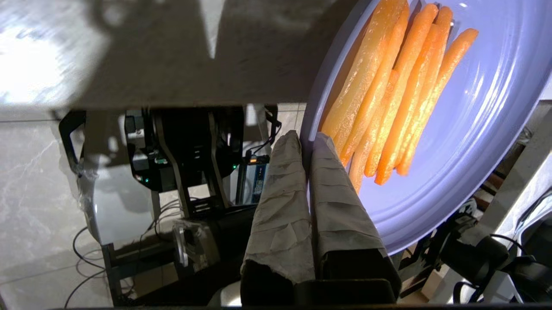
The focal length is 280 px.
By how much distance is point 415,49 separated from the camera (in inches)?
5.95

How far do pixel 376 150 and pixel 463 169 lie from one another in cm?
10.5

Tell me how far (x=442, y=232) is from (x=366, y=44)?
47.2 cm

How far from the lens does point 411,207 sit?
22.3 cm

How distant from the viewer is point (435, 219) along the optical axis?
0.730 feet

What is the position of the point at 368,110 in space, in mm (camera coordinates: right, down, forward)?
(48, -25, 148)

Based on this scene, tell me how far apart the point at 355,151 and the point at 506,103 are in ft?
0.444

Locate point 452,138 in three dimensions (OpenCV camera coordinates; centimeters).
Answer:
(13.8, -1.6, 21.8)

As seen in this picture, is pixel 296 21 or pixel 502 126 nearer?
pixel 296 21

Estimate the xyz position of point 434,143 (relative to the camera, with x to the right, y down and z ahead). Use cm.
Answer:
(12.2, -1.2, 21.5)

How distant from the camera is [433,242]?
1.619 ft

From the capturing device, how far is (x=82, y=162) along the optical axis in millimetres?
725

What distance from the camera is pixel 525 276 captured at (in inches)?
16.47

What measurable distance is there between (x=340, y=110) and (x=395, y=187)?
10.2cm

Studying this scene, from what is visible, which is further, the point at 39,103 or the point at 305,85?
the point at 305,85

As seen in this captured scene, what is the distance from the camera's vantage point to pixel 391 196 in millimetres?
212

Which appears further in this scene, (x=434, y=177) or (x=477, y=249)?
(x=477, y=249)

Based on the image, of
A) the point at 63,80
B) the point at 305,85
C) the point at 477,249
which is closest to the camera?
the point at 63,80

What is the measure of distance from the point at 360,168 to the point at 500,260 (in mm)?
445

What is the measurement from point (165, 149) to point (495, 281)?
2.623 feet

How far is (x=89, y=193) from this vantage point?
742 millimetres

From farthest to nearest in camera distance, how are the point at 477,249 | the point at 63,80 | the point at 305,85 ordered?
the point at 477,249
the point at 305,85
the point at 63,80

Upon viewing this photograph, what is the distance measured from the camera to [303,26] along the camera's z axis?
0.154m
